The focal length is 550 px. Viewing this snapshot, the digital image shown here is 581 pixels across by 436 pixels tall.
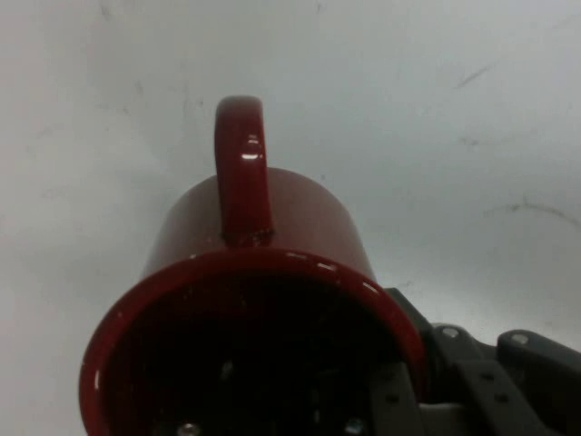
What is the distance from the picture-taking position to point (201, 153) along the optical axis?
0.316 m

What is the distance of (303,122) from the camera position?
30.9 cm

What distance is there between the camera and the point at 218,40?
0.296 m

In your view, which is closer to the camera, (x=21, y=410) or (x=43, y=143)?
(x=43, y=143)

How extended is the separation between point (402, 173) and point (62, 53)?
19.9 centimetres

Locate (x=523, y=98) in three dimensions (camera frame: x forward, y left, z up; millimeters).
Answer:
(300, -126, 64)

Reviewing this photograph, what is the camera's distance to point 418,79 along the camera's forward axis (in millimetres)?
298

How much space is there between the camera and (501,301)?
339mm

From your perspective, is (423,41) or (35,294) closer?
(423,41)

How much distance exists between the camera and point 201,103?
12.07 inches

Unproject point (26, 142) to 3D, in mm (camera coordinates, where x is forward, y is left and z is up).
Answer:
(317, 151, 43)

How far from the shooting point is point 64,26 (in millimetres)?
296

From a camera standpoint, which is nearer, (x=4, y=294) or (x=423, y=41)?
(x=423, y=41)

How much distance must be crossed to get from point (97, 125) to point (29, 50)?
0.052 m

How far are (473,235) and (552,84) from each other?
9.3 cm

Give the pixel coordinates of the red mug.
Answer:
[262, 245]

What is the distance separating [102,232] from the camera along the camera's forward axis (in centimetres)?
33.2

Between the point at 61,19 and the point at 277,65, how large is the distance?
0.117 m
